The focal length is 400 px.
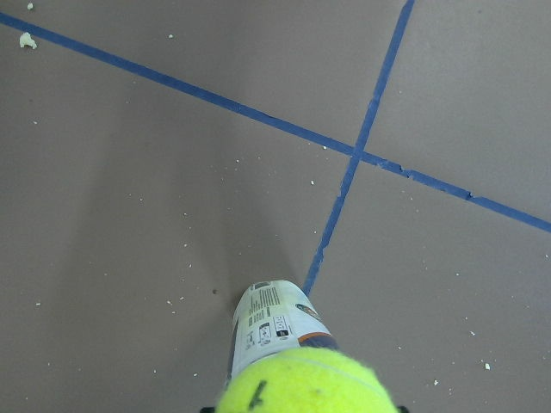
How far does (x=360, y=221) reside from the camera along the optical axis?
407 millimetres

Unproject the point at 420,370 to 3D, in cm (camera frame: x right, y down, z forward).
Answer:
(15.0, 16.8, 41.3)

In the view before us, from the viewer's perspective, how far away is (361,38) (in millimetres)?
404

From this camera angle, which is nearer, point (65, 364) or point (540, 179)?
point (65, 364)

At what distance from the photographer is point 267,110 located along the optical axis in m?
0.40

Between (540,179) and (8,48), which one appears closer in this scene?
(8,48)

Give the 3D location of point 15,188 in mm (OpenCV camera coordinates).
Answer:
(-252, -20, 385)

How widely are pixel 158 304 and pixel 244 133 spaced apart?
0.620 feet

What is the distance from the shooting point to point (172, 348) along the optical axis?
1.305 feet

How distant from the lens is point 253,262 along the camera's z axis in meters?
0.40

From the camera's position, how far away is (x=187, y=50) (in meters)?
0.39

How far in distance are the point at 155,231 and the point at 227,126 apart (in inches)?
4.93

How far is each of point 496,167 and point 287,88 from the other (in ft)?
0.76

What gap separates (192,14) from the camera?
393mm

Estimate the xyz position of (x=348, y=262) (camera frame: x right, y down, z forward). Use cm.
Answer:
(7.4, 5.6, 40.7)

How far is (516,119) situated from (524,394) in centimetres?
29.1

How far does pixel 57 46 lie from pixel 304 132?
0.25 meters

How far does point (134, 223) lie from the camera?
393 millimetres

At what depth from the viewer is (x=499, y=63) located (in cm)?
41.3

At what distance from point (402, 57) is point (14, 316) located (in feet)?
1.52
